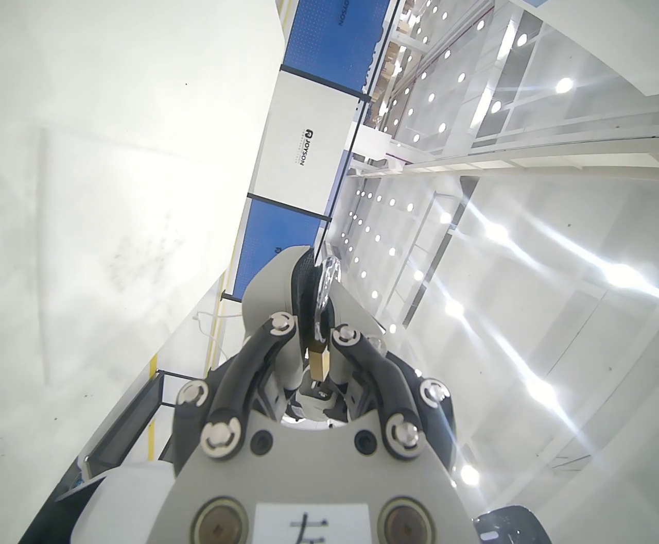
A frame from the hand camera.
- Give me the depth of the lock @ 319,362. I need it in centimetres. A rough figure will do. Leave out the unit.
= 12
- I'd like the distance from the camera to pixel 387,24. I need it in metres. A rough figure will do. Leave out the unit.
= 2.28
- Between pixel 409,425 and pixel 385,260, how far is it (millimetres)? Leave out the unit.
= 6322
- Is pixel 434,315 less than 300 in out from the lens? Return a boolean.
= true
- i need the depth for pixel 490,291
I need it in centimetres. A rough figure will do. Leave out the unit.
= 369
